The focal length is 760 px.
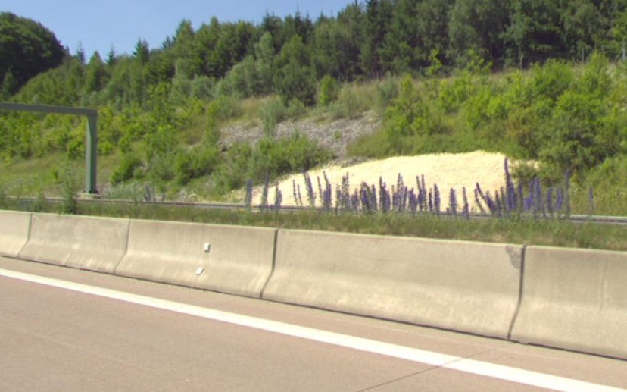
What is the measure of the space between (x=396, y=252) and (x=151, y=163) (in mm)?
54144

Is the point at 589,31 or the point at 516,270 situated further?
the point at 589,31

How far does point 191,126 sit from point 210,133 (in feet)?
40.8

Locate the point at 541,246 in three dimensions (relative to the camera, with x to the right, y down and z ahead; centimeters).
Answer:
(210, 46, 679)

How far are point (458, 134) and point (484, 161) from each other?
472 centimetres

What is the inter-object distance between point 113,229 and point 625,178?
24612 millimetres

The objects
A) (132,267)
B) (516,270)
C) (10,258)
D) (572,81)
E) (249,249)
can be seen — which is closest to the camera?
(516,270)

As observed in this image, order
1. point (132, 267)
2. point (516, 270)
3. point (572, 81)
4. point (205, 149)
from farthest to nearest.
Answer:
point (205, 149)
point (572, 81)
point (132, 267)
point (516, 270)

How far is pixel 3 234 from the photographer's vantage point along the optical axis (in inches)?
599

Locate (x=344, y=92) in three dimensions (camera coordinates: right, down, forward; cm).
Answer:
(281, -876, 6555)

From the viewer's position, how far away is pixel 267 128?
58.1 m

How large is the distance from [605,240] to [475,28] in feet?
226

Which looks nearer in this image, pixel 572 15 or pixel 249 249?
pixel 249 249

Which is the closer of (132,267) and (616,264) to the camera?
(616,264)

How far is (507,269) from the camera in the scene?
6684mm

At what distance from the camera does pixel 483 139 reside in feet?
138

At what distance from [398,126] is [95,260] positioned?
121 ft

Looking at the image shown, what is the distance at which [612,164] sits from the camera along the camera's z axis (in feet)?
104

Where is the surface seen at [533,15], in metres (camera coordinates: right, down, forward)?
(20.07, -16.02, 66.59)

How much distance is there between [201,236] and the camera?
10.3 m

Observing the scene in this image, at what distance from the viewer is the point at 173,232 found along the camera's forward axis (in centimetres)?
1084

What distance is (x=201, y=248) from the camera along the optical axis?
10.3 meters

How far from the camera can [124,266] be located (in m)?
11.6
